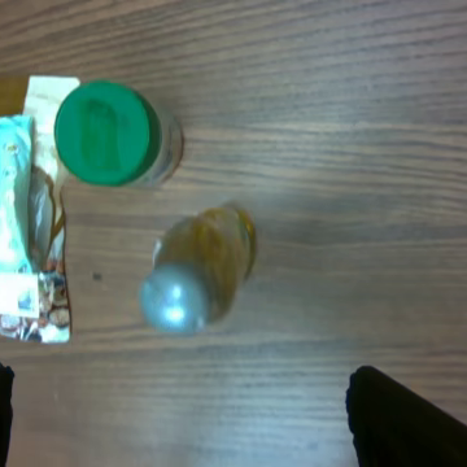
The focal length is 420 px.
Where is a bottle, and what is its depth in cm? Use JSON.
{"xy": [117, 131], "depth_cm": 26.0}
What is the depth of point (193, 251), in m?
0.20
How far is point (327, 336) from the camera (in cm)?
32.7
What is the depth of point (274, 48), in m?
0.31
